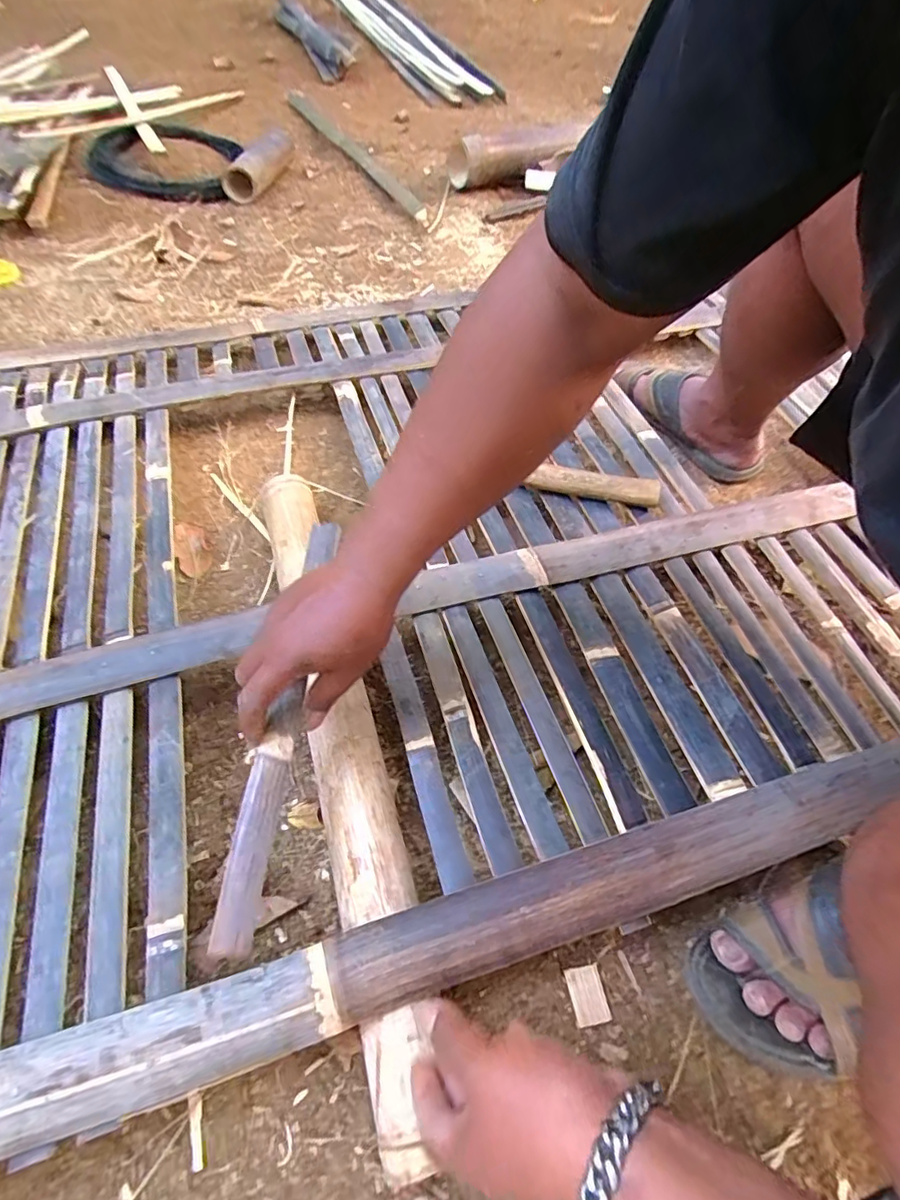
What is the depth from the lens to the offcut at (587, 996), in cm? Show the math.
Edges: (580, 966), (595, 1027)
Physical size across the line of sight ~ 4.7 cm
Apparent size = sqrt((595 - 580)**2 + (1027 - 966)**2) = 63 px
Focal length ~ 560 px
Depth = focal length * physical size / apparent size = 560 * 4.7 / 63 = 41.8 cm
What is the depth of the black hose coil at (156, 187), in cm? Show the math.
Edges: (85, 160), (222, 183)
Physical size across the line of sight ~ 29.1 cm
Apparent size = sqrt((222 - 85)**2 + (183 - 160)**2) = 139 px
Depth = focal length * physical size / apparent size = 560 * 29.1 / 139 = 117.2 cm
